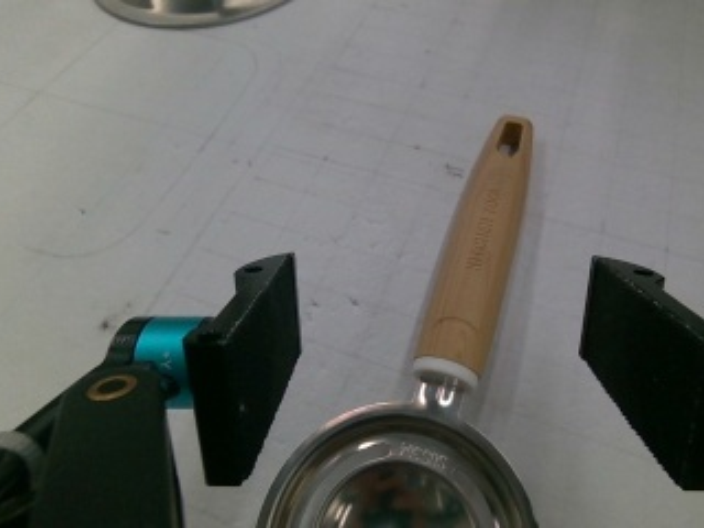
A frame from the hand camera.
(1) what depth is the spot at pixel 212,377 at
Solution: 0.073 m
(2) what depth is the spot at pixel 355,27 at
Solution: 0.261 m
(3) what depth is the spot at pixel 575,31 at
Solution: 0.243 m
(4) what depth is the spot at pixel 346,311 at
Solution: 0.171 m
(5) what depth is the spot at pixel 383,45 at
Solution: 0.250 m
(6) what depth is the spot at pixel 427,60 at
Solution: 0.241 m
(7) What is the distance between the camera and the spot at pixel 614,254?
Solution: 0.172 m
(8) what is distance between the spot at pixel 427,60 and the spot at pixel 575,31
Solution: 0.083 m
